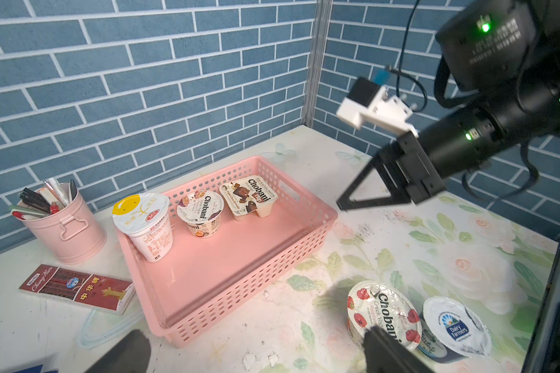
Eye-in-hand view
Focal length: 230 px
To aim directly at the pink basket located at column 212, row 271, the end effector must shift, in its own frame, down.
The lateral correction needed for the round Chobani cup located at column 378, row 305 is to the right.
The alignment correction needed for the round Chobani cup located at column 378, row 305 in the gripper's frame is 0.179 m to the right and 0.185 m down.
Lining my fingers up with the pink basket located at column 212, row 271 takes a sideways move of 0.079 m to the left.
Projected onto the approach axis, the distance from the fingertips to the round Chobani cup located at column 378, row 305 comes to 0.167 m.
